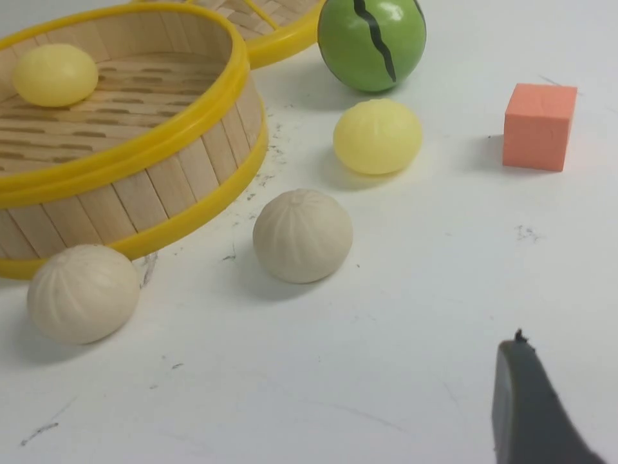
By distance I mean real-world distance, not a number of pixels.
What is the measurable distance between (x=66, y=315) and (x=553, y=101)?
10.69 inches

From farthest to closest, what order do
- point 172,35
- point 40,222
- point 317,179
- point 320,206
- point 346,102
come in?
point 172,35 → point 346,102 → point 317,179 → point 40,222 → point 320,206

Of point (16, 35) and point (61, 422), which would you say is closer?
point (61, 422)

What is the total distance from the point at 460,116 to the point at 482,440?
0.230m

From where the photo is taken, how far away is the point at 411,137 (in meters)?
0.336

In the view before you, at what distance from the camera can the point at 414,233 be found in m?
0.311

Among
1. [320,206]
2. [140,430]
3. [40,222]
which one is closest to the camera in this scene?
[140,430]

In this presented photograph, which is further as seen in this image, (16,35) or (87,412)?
(16,35)

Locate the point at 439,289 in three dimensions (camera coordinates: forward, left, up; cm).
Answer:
(28.0, -6.3, -2.8)

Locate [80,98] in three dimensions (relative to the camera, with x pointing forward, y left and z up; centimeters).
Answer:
(42.7, 15.9, 9.4)

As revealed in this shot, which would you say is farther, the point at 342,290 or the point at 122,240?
the point at 122,240

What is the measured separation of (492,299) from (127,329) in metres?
0.181

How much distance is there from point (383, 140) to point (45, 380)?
0.213 m

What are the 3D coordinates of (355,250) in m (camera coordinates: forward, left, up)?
(0.310, -0.025, -0.010)

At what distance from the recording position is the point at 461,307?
0.269m

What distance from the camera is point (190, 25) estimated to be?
0.439 m

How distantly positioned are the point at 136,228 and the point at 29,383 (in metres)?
0.093

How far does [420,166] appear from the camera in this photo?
0.353 meters

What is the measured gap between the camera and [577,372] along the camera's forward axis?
9.17 inches

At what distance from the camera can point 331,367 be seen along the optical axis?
25.9 centimetres

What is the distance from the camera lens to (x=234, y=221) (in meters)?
0.349

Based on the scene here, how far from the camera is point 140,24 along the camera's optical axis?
45.8 centimetres

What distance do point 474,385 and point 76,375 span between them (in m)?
0.184
